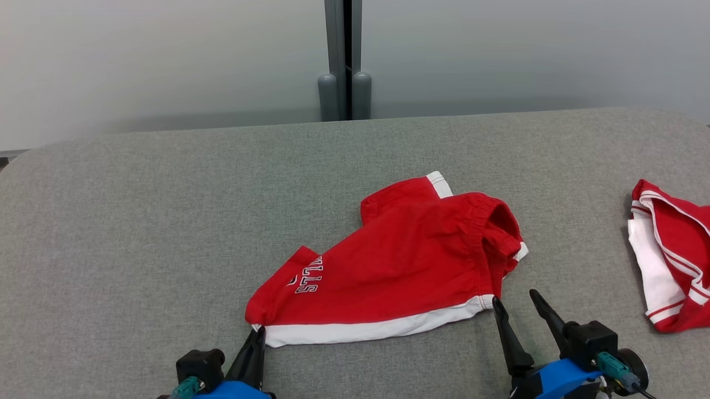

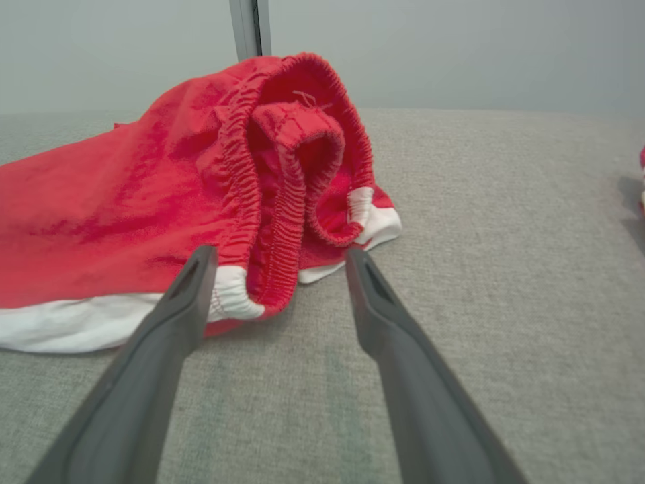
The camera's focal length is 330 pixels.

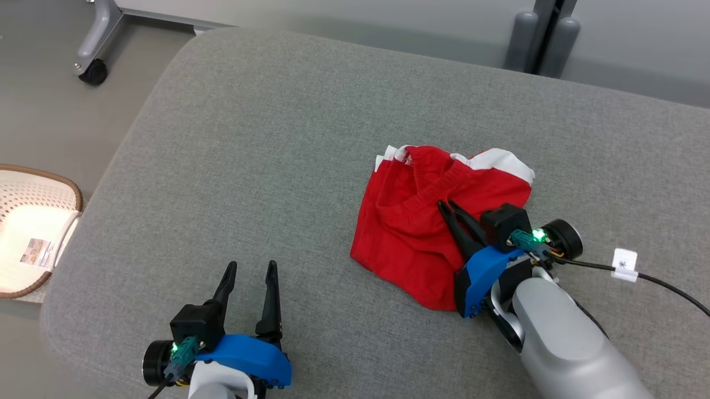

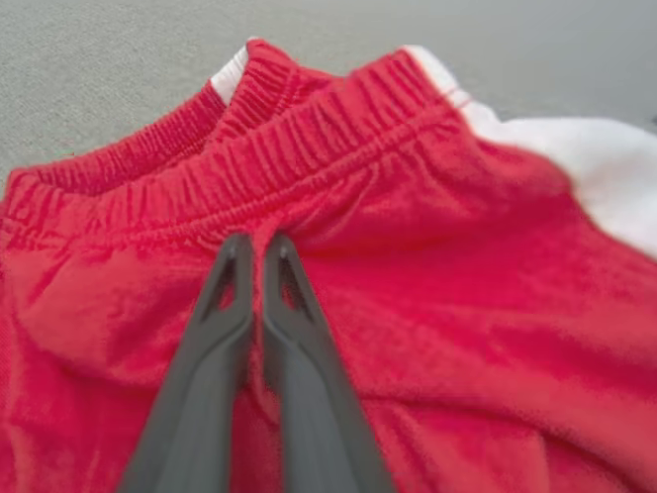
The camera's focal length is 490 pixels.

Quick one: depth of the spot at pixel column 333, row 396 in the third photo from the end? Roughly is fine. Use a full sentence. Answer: The camera is separated from the spot at pixel column 333, row 396 in the third photo from the end by 0.13 m.
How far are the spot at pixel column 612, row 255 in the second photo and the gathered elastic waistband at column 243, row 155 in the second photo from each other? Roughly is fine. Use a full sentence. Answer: The distance from the spot at pixel column 612, row 255 in the second photo to the gathered elastic waistband at column 243, row 155 in the second photo is 0.20 m.
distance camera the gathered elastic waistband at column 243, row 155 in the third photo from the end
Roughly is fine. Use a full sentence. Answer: The distance from the camera to the gathered elastic waistband at column 243, row 155 in the third photo from the end is 0.14 m.
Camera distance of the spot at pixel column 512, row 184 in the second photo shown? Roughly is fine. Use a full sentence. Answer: Measured from the camera, the spot at pixel column 512, row 184 in the second photo shown is 0.24 m away.
